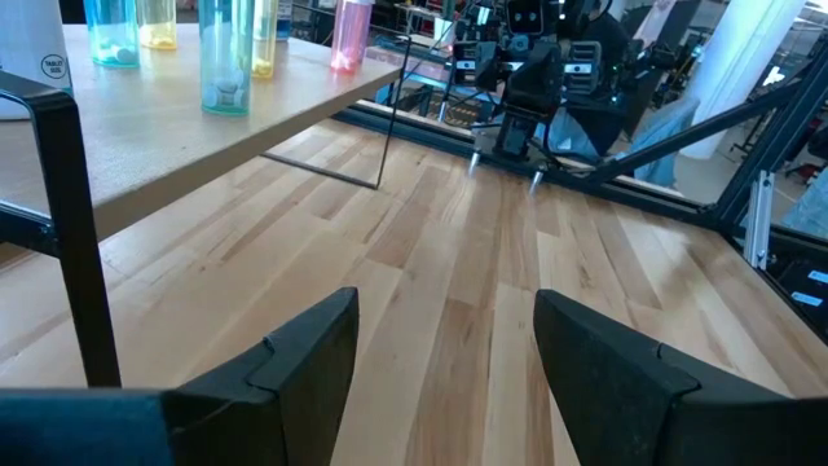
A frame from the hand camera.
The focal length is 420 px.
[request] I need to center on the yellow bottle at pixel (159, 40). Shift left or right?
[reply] left
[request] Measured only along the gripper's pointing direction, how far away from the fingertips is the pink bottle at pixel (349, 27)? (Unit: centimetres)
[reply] 28.2
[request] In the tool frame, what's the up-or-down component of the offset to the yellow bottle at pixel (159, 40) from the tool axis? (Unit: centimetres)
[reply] up by 8.5
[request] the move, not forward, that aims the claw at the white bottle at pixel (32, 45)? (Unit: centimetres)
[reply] left by 14.0 / up by 6.8
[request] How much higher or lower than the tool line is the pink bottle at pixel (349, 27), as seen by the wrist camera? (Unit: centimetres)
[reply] up by 10.0
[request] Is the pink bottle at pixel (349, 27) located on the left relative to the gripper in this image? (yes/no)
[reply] yes
